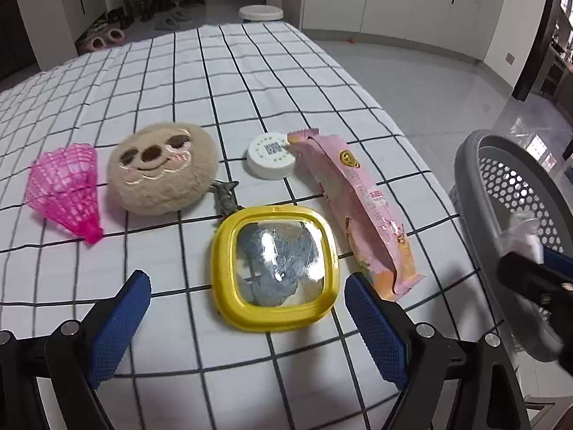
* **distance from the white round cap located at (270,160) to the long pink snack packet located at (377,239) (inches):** 3.6
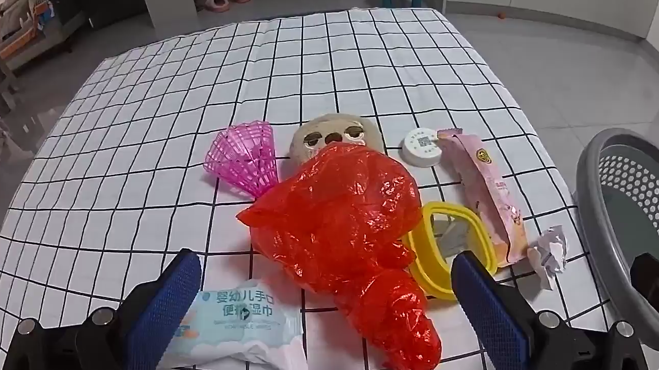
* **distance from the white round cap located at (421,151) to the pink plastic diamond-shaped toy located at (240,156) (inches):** 6.1
